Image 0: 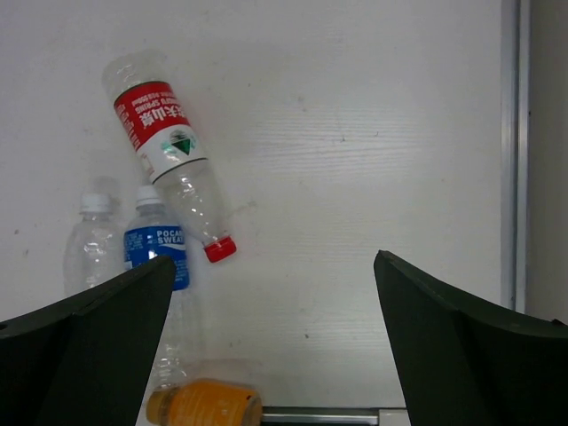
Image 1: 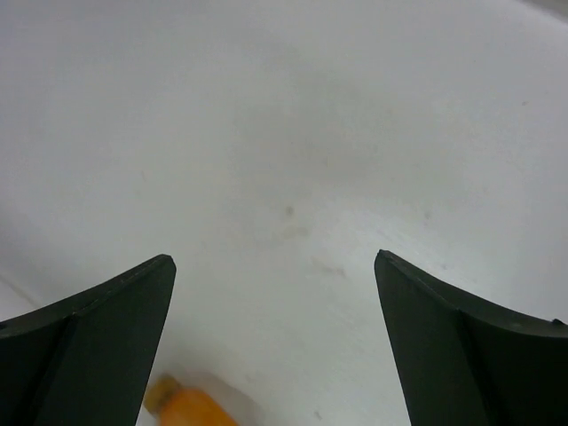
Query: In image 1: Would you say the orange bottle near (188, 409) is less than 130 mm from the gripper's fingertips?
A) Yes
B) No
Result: B
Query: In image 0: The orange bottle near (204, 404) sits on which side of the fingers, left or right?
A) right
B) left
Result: B
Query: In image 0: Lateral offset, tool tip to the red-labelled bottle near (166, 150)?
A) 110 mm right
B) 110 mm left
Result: B
